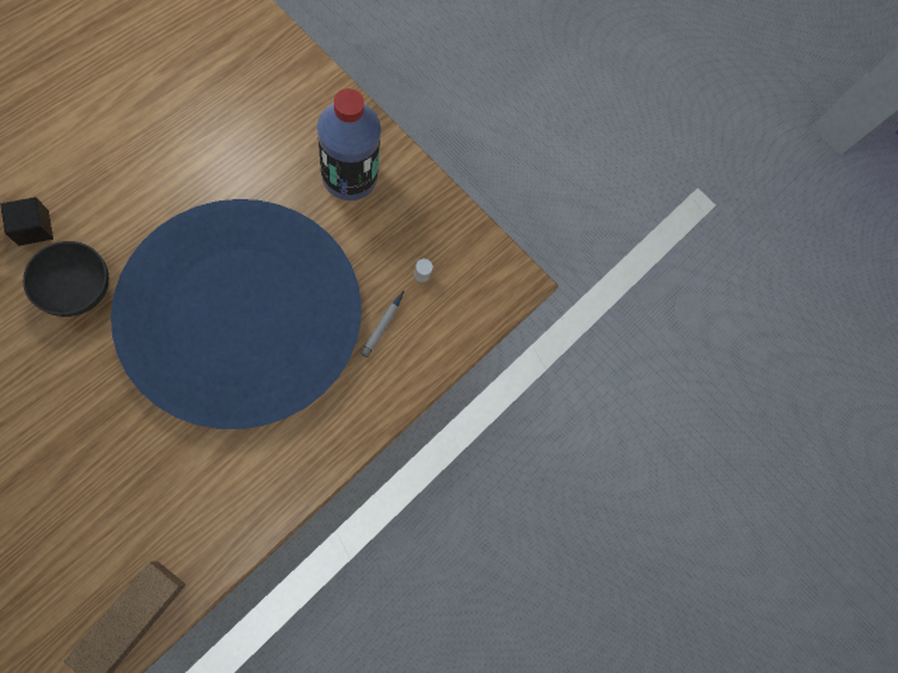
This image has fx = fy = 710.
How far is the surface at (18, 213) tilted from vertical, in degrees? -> 90°
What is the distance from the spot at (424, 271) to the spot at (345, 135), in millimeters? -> 168 millimetres
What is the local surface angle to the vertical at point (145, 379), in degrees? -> 75°
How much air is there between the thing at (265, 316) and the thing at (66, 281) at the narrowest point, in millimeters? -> 8 millimetres
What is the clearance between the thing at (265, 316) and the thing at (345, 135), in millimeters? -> 46 millimetres
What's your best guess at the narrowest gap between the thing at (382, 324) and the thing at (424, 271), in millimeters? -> 21 millimetres
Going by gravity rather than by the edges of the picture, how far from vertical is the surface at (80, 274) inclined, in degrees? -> 90°
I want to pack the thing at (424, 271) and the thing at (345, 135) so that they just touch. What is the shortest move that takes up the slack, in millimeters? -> 107 millimetres
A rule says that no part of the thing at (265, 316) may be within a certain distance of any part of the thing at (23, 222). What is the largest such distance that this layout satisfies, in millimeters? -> 89 millimetres
